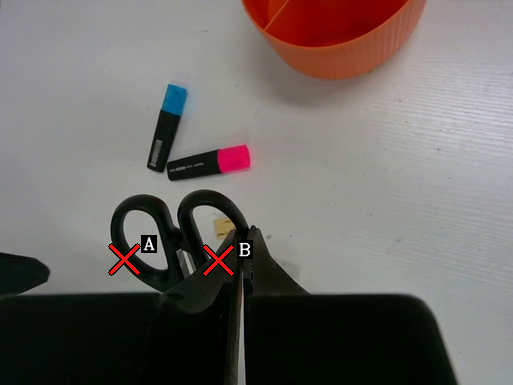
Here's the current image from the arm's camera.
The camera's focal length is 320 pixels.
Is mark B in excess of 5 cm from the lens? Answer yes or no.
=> Yes.
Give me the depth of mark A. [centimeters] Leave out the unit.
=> 14.7
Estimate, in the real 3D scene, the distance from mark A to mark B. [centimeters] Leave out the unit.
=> 6.9
